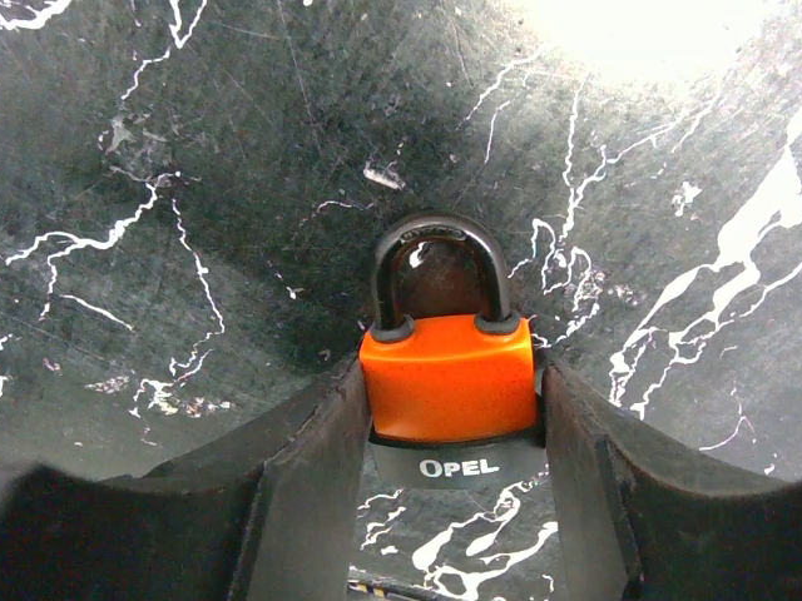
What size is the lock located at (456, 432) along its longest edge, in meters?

Somewhere around 0.068 meters.

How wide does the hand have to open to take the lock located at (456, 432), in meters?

0.041 meters wide.

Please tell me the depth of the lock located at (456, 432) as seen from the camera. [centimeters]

Around 13.2 centimeters.

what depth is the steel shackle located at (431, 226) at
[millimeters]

The depth is 122 millimeters.

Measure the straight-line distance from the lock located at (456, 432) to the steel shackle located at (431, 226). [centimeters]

Approximately 5.0 centimeters.

